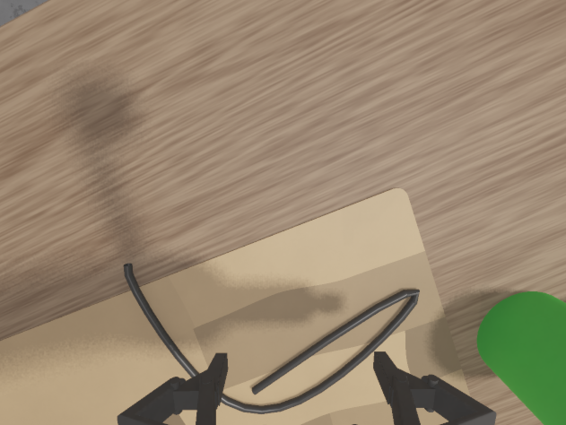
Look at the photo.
**the depth at pixel (101,142)?**
around 0.202 meters

**How far is pixel (535,412) from where the picture was taken?**
around 0.189 meters

**How far from pixel (535,412) is pixel (158,27)?**
around 0.332 meters

**I want to know how far pixel (274,326) is from the camera.**
around 0.231 meters

**the camera and pixel (74,99) less than 0.1 meters apart? Answer yes or no.**
no

**Give me the depth of pixel (158,27).**
around 0.187 meters

